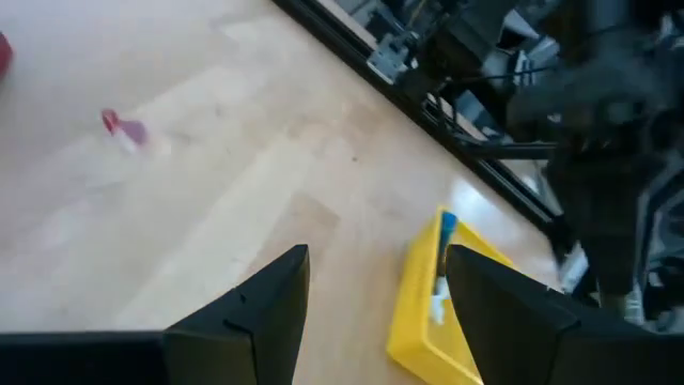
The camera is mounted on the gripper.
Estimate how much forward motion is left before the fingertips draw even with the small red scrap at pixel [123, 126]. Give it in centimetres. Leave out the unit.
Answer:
15.7
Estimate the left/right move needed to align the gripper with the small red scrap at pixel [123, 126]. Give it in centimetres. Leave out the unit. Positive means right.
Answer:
-17.3
